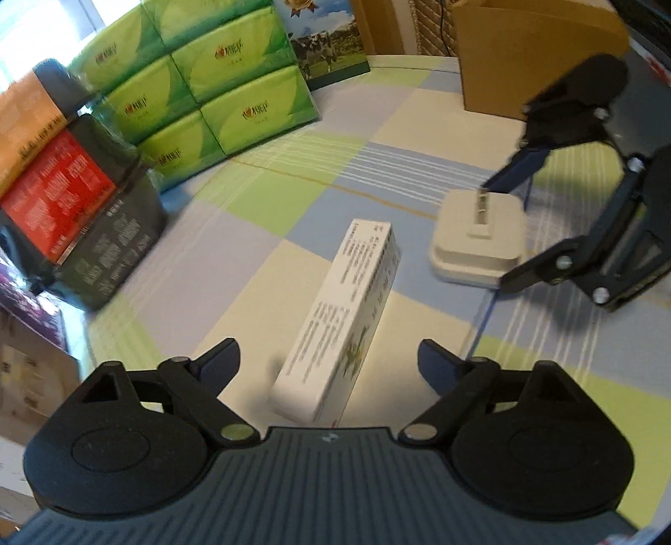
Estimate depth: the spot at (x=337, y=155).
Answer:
~317mm
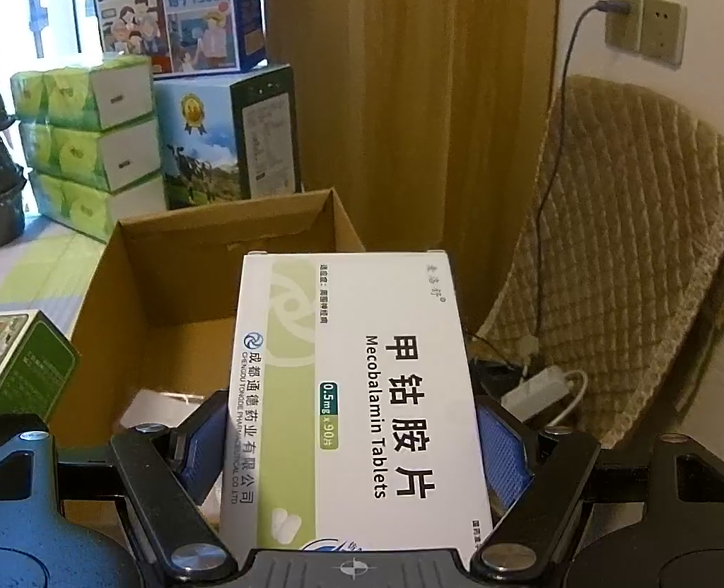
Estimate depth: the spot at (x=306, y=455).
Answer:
~124mm
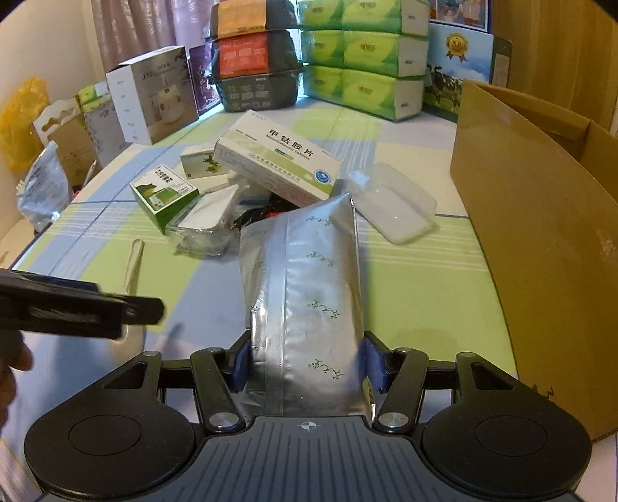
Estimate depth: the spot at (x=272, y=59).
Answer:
~453mm
